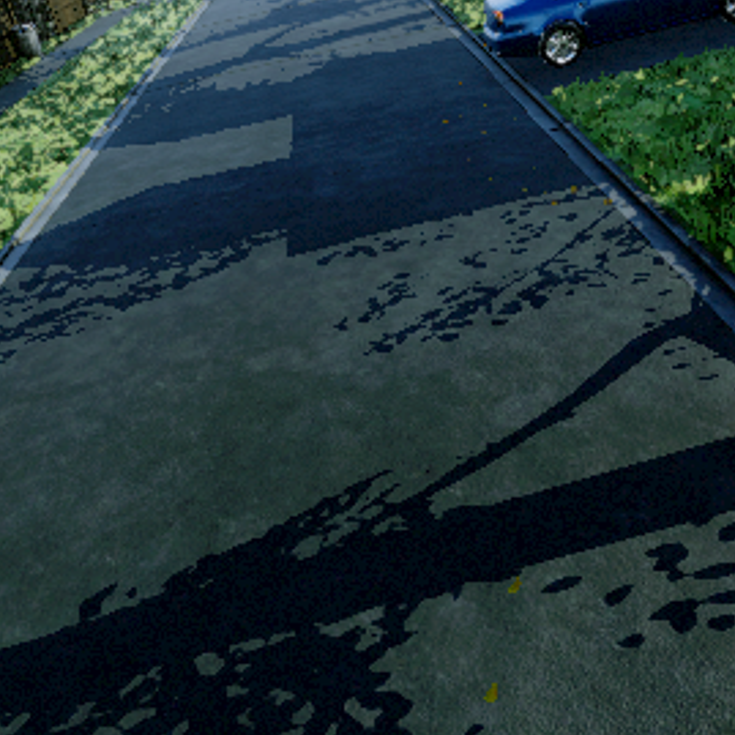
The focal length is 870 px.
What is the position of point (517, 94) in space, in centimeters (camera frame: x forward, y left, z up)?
(1239, -217, 398)

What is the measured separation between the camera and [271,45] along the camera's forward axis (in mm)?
20044

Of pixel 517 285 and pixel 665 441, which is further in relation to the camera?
pixel 517 285

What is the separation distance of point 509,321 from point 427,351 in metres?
0.71

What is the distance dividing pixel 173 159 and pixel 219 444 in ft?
26.1

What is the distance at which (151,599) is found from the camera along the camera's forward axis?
4.94 meters

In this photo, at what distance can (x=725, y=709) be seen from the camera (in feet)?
12.2

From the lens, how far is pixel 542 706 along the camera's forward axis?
12.8 feet

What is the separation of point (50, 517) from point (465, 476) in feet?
8.94

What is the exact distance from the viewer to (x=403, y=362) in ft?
21.6

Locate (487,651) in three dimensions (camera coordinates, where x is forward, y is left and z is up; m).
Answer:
(4.19, -0.56, -1.31)

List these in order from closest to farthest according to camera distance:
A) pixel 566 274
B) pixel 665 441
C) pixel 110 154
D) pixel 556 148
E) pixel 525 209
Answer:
1. pixel 665 441
2. pixel 566 274
3. pixel 525 209
4. pixel 556 148
5. pixel 110 154

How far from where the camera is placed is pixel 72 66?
2263 centimetres

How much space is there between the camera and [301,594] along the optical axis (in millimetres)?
4741

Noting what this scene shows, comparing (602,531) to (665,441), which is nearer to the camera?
(602,531)

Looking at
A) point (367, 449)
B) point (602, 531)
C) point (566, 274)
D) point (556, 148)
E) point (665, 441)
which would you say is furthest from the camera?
point (556, 148)

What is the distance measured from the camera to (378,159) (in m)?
10.9

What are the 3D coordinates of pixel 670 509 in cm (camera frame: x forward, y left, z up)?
(473, -162, -74)

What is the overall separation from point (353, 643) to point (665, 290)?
12.7 feet

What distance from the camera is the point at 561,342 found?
20.9 feet

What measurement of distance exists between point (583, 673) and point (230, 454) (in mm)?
2856

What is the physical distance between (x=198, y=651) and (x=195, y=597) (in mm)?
396

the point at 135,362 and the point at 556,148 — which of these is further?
the point at 556,148
